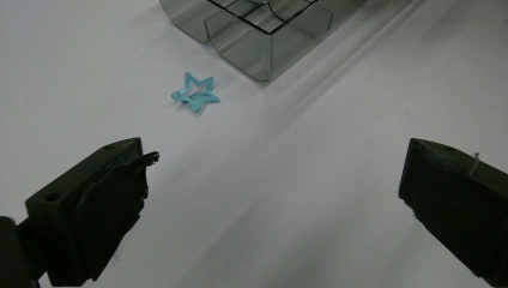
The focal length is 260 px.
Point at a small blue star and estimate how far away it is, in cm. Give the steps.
Location: (193, 99)
Edges: (185, 83), (214, 101)
Span in the image = √((214 − 185)² + (101 − 83)²) = 34 px
True span ≈ 2.3 cm
Depth = focal length × true span ÷ span in the image = 260 × 2.3 ÷ 34 = 17.6 cm
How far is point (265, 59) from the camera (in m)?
0.152
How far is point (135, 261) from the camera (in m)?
0.127
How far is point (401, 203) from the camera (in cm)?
13.3
